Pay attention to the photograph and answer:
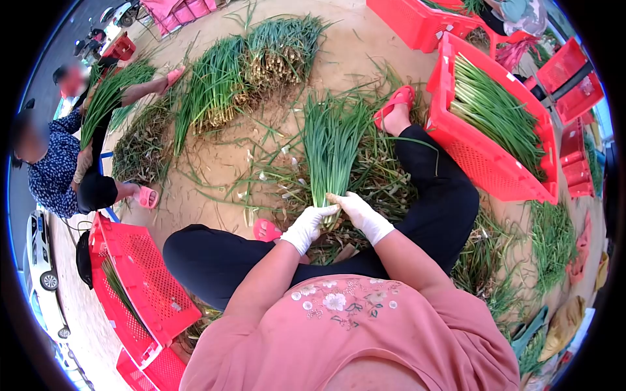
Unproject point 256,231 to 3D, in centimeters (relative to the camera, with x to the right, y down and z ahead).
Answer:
(-20.1, 13.2, 67.8)

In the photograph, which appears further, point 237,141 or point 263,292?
point 237,141

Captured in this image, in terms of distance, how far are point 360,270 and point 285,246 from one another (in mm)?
169

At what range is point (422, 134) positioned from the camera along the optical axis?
1.707 feet

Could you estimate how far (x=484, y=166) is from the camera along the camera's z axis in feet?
1.568

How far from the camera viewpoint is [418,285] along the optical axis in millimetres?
294

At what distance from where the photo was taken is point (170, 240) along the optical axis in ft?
1.207

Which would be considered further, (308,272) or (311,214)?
(311,214)

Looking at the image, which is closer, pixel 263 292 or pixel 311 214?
pixel 263 292

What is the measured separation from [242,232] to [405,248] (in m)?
0.556

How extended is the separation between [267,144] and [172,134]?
0.545m

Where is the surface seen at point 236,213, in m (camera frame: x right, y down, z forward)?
(-0.289, 0.072, 0.711)

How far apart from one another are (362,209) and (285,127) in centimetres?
47.2

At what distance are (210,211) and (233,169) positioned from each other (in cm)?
19.0

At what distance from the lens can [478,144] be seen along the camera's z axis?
1.320 feet

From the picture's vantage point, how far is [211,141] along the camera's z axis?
29.45 inches

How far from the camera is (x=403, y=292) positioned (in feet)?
0.748

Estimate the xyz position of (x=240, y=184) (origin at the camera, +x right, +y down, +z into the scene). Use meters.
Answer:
(-0.273, -0.034, 0.716)

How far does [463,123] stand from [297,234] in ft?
1.581

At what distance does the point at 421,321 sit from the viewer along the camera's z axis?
173mm

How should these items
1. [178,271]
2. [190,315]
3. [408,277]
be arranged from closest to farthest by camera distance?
[408,277] → [178,271] → [190,315]

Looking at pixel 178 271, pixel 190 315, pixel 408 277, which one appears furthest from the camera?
pixel 190 315

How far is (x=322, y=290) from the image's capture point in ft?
0.849
